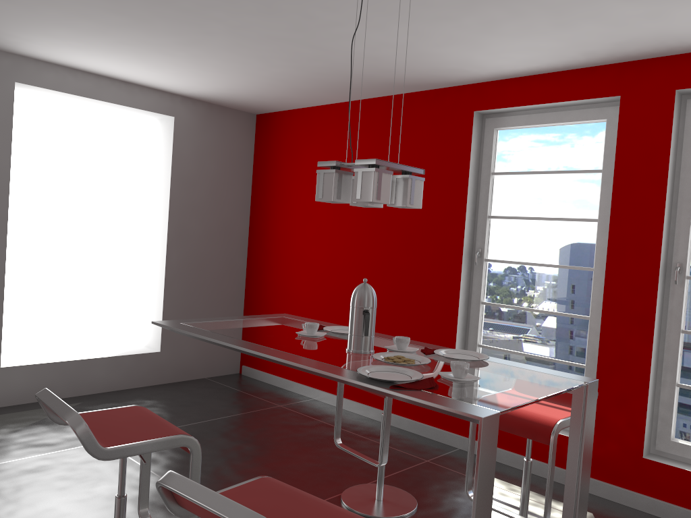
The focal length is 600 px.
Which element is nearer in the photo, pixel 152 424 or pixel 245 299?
pixel 152 424

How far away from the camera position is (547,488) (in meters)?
2.46

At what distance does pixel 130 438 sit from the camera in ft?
6.38

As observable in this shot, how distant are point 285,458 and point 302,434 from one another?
50 centimetres

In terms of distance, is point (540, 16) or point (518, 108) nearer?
point (540, 16)

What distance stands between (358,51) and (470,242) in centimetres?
156

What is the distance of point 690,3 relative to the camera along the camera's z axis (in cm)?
269

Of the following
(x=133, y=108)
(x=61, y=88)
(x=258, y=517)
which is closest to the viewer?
(x=258, y=517)

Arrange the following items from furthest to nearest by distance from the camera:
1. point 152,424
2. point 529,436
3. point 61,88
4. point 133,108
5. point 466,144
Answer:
point 133,108
point 61,88
point 466,144
point 529,436
point 152,424

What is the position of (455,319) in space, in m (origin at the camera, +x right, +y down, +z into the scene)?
(0.79, 0.44, 4.32)

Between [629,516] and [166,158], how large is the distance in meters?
4.46

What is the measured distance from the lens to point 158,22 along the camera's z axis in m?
3.45

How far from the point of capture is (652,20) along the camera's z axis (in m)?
2.91

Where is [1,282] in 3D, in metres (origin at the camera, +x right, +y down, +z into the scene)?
(-2.53, 0.17, 4.39)

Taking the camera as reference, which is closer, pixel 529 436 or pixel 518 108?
pixel 529 436

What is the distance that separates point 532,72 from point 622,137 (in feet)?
2.41

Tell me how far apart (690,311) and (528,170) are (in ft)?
4.41

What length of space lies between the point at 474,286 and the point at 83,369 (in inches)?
126

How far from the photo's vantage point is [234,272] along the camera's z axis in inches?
233

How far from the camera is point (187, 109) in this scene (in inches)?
213

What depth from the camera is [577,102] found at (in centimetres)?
379

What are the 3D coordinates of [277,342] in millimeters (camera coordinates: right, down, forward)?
(-274, 336, 2395)

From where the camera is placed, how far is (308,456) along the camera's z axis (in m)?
3.91
